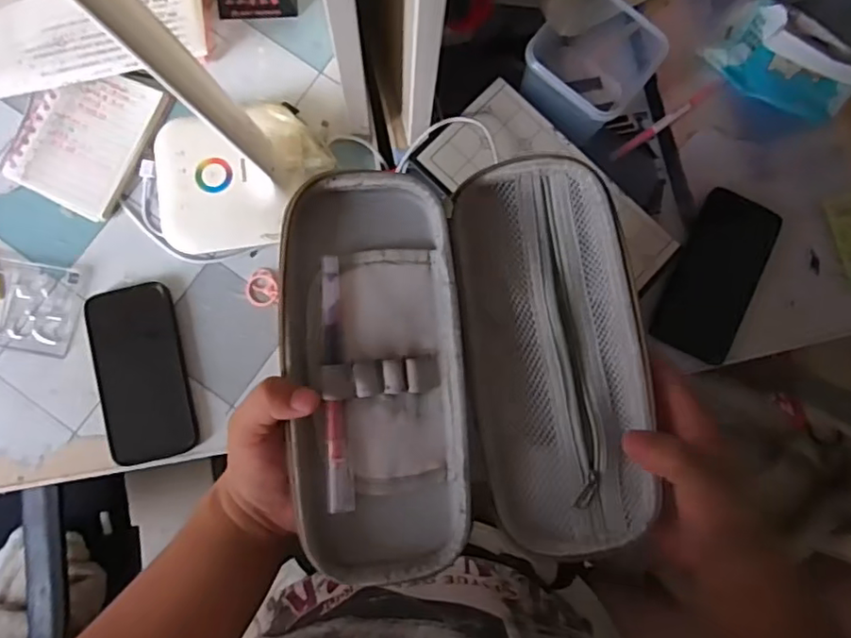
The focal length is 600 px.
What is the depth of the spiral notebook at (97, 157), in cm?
57.0
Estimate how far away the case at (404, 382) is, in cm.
34.6
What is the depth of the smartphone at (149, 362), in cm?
55.6
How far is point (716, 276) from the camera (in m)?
0.592
